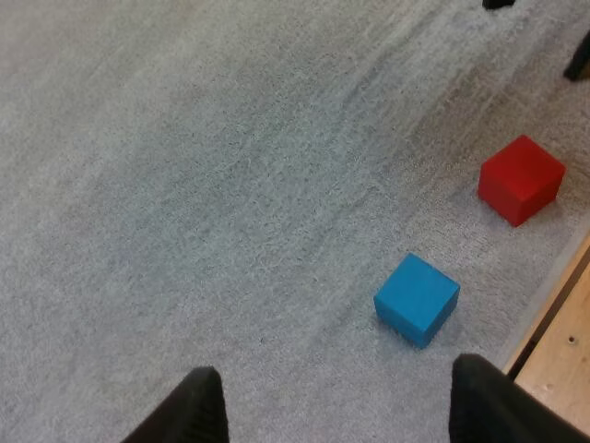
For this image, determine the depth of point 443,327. The camera is 38.7 cm from point 443,327.
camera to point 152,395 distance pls Close to 40.6 cm.
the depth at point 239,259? Around 44.2 cm.
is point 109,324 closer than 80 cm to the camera yes
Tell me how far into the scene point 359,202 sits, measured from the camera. That's 44.4 cm.
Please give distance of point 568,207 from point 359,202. ~15.1 cm
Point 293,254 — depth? Estimated at 43.5 cm.
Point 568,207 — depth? About 40.9 cm from the camera.
